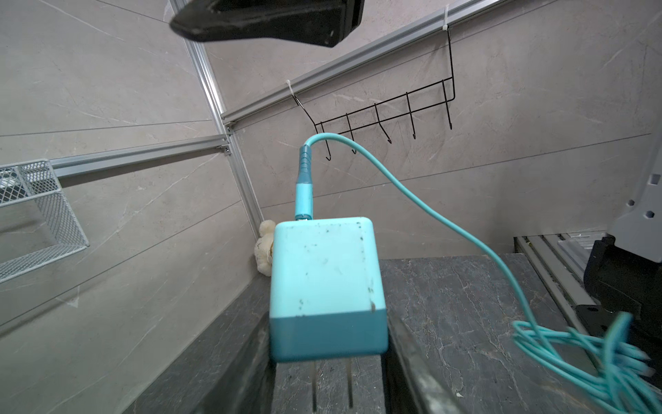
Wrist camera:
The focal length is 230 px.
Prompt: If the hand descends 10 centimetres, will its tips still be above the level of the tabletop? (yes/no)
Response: yes

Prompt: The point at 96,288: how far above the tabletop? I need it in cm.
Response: approximately 20.0 centimetres

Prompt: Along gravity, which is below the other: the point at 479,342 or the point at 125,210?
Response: the point at 479,342

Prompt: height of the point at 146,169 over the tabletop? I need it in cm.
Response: approximately 38.0 centimetres

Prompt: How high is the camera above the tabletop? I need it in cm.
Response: approximately 33.3 centimetres

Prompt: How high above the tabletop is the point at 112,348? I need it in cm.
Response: approximately 9.1 centimetres

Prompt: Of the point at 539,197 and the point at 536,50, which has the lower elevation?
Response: the point at 539,197

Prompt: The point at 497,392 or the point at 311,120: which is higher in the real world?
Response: the point at 311,120

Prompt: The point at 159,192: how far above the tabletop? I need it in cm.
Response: approximately 32.5 centimetres

